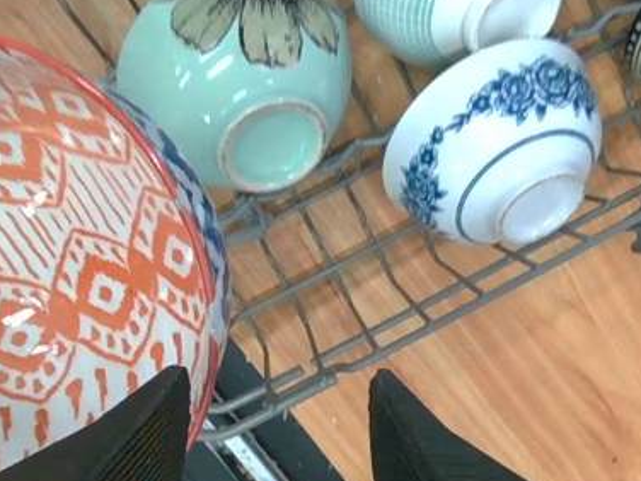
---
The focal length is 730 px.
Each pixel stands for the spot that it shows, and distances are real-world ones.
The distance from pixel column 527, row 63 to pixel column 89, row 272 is 9.4in.
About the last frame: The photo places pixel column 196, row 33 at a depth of 12.6in.
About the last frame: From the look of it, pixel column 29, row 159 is 7.1in from the camera.
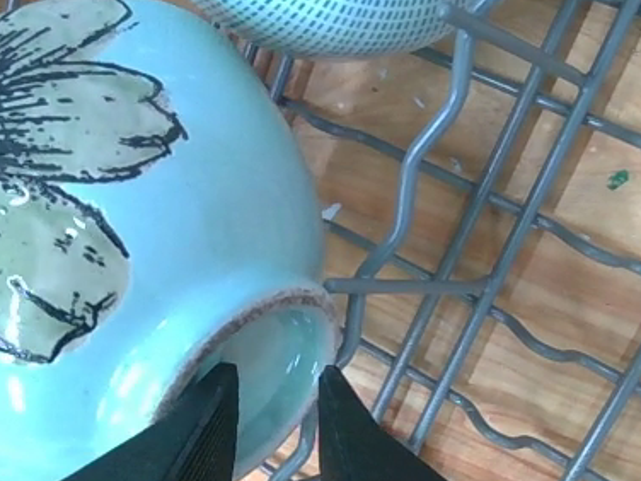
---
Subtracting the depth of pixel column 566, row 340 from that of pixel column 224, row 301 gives -3.2in.
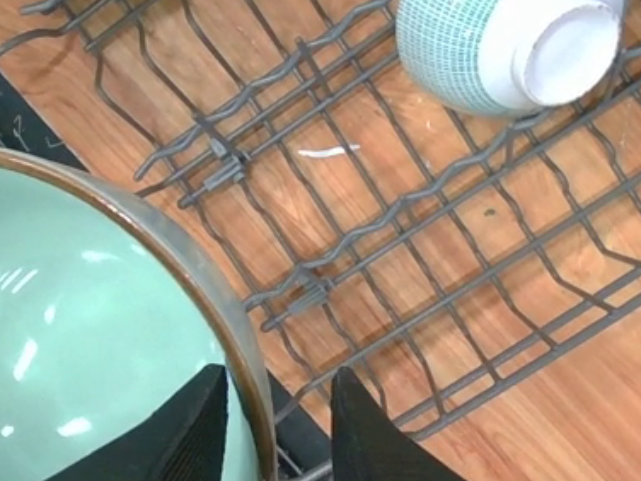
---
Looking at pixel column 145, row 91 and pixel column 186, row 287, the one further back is pixel column 145, row 91.
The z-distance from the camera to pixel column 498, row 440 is 16.7in.
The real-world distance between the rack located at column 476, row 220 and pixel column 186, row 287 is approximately 11.8in.
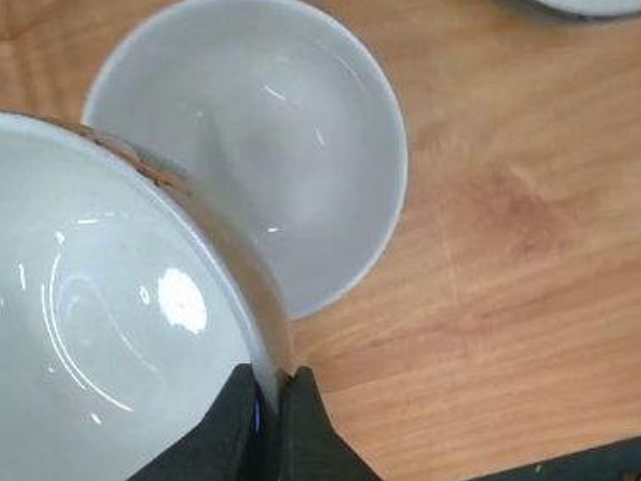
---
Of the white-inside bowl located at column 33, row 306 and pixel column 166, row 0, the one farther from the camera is pixel column 166, row 0.
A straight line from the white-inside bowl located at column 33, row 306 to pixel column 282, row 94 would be 5.1in long.
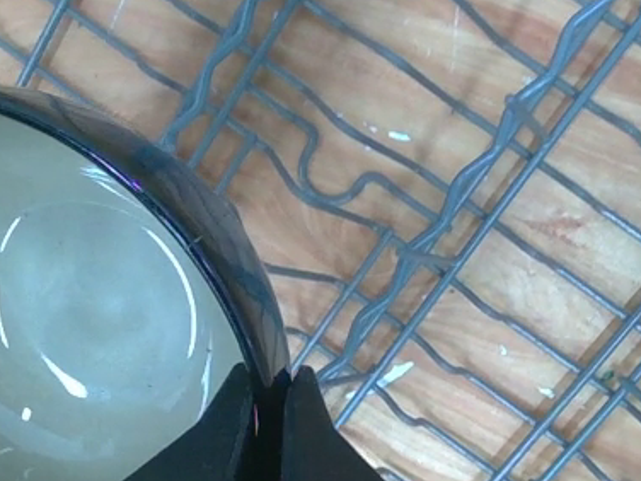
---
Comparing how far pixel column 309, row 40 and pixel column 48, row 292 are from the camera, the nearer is pixel column 48, row 292.
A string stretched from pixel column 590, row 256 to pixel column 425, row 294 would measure 2.7in.
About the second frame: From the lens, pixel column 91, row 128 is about 4.9in away.
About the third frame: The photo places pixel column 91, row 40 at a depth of 16.2in.
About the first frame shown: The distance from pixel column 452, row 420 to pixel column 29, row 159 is 14.0in.
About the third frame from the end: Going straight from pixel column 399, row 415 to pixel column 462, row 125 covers 6.6in.
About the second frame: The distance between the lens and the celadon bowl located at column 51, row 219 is 4.6in.
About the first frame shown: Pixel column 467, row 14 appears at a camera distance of 13.4in.
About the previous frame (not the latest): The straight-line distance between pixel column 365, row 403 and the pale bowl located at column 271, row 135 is 5.1in.
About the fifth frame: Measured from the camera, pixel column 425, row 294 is 12.4in away.
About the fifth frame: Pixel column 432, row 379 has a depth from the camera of 12.6in.
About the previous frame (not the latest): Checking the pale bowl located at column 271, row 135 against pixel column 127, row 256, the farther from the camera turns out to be the pale bowl located at column 271, row 135.
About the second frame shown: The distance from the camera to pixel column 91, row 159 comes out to 4.8in.
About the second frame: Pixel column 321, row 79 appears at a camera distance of 9.0in.
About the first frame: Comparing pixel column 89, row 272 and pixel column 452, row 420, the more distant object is pixel column 452, row 420.
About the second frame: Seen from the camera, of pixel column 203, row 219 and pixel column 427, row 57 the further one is pixel column 427, row 57.
